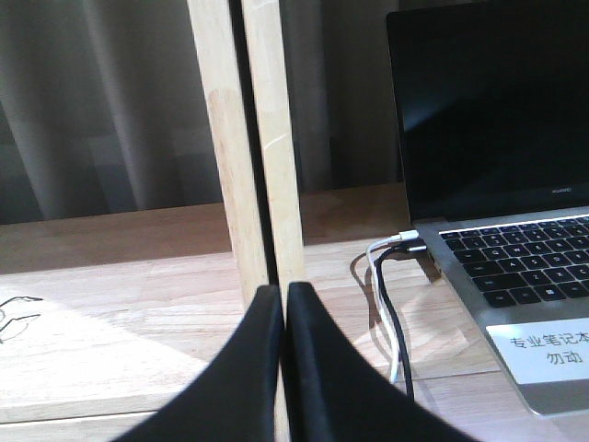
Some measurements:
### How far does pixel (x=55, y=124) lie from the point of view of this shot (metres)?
0.606 metres.

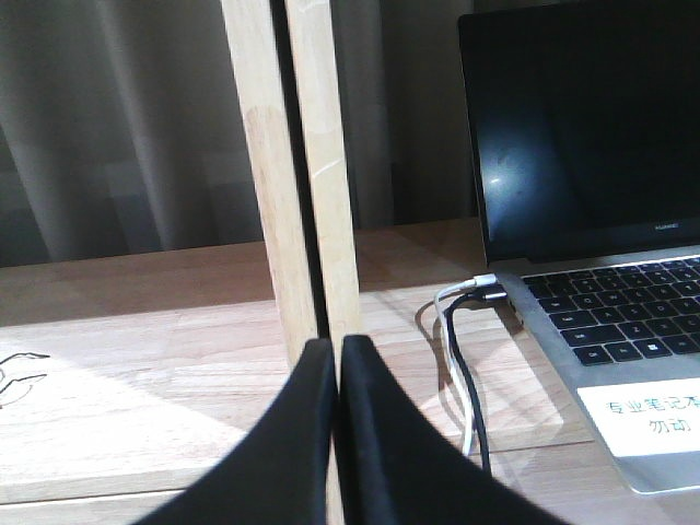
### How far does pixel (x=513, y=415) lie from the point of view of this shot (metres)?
0.327 metres.

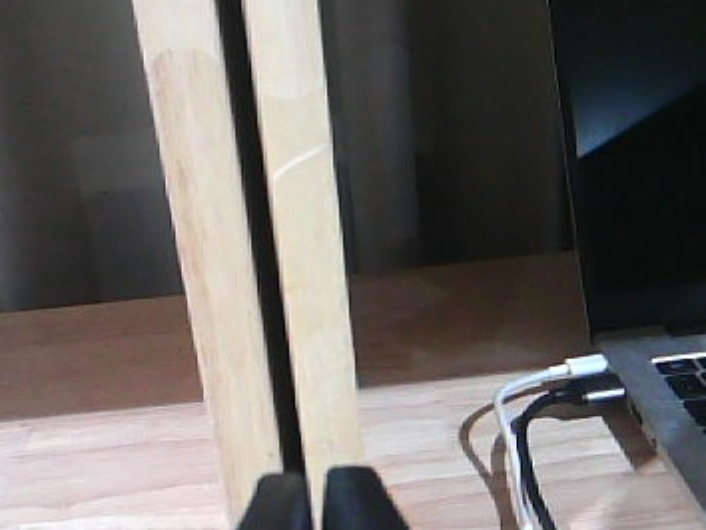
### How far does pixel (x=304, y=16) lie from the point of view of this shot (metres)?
0.232 metres.

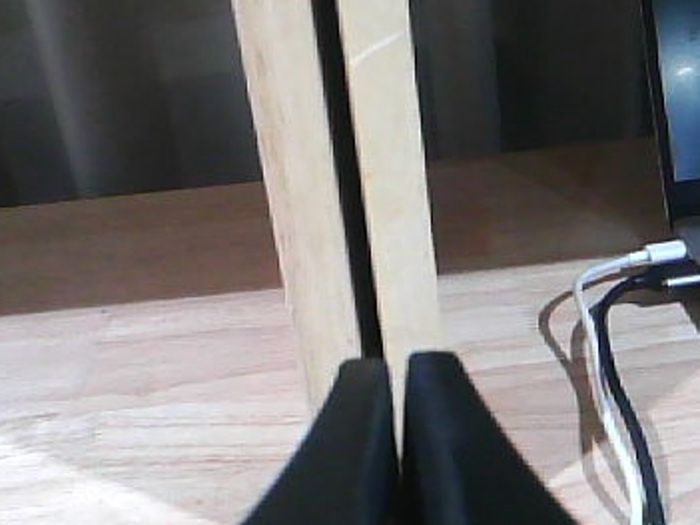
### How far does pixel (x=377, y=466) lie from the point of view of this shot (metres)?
0.093 metres.

